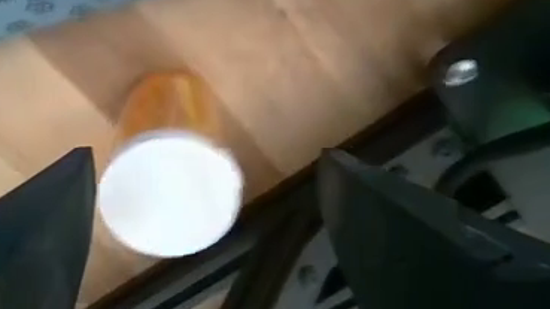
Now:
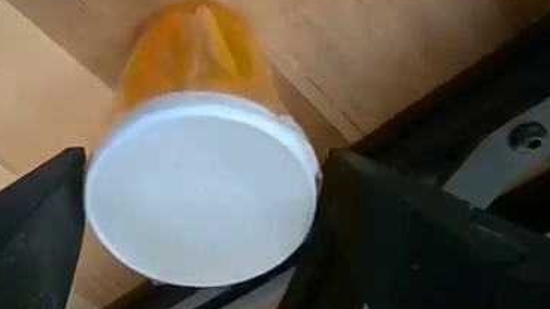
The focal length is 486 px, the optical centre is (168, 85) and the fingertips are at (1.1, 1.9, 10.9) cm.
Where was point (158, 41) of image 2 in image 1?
[148, 95]
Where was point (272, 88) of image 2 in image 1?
[219, 130]
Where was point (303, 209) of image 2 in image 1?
[230, 208]
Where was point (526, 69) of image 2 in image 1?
[399, 130]
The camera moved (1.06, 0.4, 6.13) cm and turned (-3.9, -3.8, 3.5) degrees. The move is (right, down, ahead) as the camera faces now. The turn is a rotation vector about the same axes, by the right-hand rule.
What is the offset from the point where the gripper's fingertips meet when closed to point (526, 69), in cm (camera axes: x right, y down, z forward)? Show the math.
In image 1: (399, 130)
Lens distortion: small
Without the rotation = (399, 130) rotated by (3.9, 3.8, -3.5) degrees = (440, 82)
Disparity in x = 440 - 526 = -86 px
Pixels from centre = 440 - 168 = 272 px
Depth = (focal length * move right - pixels from centre * move ahead) / disparity = (486 * 1.06 - 272 * 6.13) / (-86) = (515.16 - 1667.36) / (-86) = -1152.2 / (-86) = 13.4 cm
Right of the camera: about 10.0 cm
Down from the camera: about -0.5 cm
Offset = (right, down, depth) - fingertips = (10.0, -0.5, 13.4) - (1.1, 1.9, 10.9) = (8.9, -2.4, 2.5) cm
Would closing now pinch that exact spot? no
